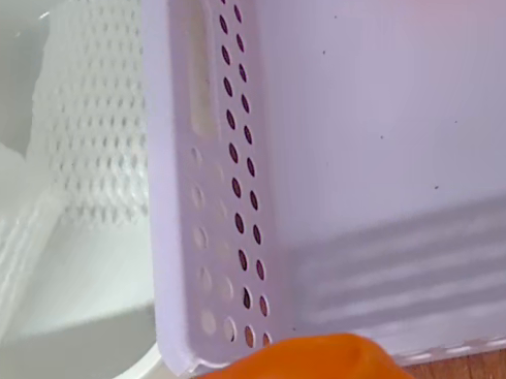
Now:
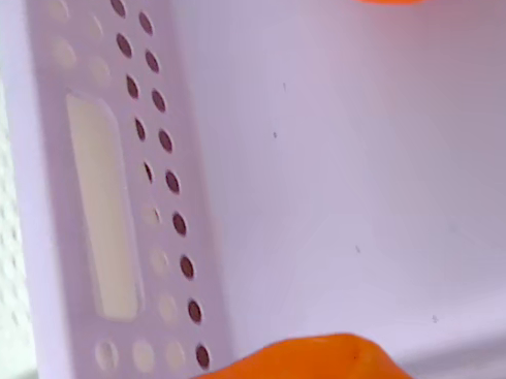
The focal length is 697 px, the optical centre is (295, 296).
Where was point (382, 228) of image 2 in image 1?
[404, 122]
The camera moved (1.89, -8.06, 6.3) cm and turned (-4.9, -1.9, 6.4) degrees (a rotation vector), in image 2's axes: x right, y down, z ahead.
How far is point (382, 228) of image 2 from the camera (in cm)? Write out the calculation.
In image 1: (404, 122)
Lens distortion: small, but non-square pixels can throw off triangulation
Depth by eye ≈ 23.2 cm
